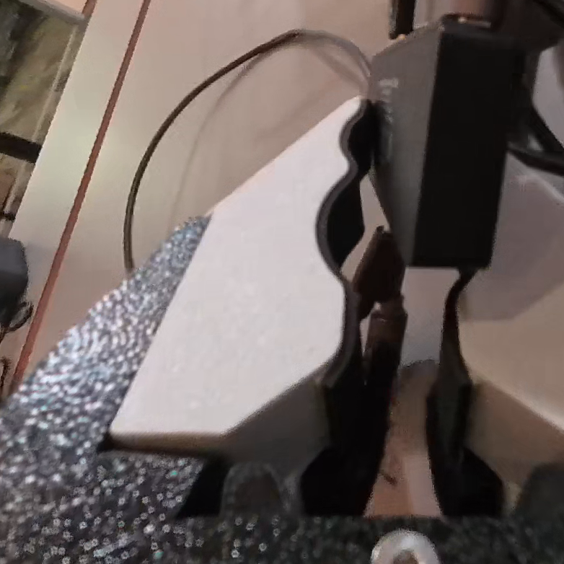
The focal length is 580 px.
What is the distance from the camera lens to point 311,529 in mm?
58

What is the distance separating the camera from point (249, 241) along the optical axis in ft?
0.306

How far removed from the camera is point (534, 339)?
0.073 metres

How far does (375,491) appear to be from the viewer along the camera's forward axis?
7.59 inches

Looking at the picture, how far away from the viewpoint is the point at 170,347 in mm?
81

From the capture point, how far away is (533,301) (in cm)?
7.7

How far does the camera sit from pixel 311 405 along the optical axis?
0.074m

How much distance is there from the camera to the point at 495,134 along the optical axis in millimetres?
67

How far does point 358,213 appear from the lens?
0.346ft
